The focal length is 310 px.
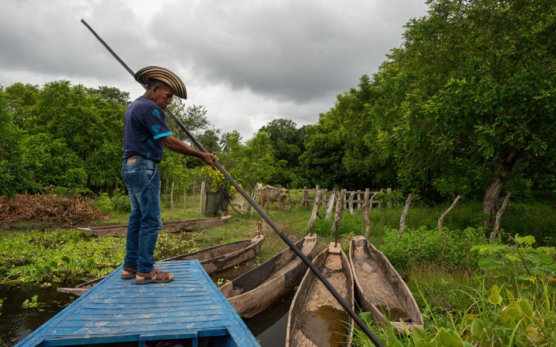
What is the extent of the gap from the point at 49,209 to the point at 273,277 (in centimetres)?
1006

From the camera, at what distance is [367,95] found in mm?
21594

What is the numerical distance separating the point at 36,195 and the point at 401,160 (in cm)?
1579

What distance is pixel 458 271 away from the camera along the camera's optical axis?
18.3 ft

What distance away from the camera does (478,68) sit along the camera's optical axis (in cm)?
876

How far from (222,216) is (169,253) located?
240 inches

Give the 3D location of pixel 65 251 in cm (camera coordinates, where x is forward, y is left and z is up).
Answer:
(729, 518, -192)

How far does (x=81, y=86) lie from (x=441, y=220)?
65.4 ft

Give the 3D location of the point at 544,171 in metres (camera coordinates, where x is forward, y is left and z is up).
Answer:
(9.46, -8.06, 0.06)

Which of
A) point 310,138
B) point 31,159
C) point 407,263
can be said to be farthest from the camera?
point 310,138

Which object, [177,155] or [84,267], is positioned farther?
[177,155]

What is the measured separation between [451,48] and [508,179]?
199 inches

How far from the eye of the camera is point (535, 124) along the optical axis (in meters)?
8.32

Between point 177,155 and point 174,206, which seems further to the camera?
point 177,155

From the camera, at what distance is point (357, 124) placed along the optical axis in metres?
20.5

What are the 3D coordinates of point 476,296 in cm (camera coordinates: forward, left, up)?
(407, -261, -163)

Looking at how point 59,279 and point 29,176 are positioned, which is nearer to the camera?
point 59,279

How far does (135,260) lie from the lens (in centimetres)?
315

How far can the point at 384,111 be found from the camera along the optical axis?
14.5 m

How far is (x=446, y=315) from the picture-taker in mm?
3651

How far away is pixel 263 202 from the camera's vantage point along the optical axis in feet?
56.8

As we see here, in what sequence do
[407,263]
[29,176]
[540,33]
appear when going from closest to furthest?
1. [407,263]
2. [540,33]
3. [29,176]

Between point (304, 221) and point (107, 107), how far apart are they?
1464cm
